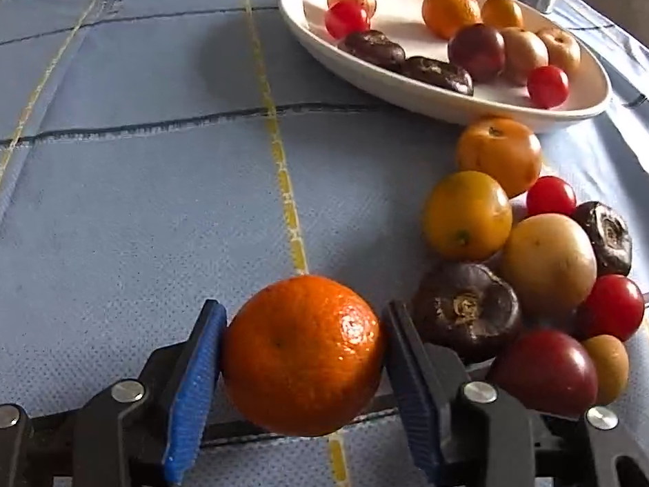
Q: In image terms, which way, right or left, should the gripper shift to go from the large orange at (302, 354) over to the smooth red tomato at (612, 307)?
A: right
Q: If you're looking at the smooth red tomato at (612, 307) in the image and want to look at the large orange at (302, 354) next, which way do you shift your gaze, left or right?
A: left
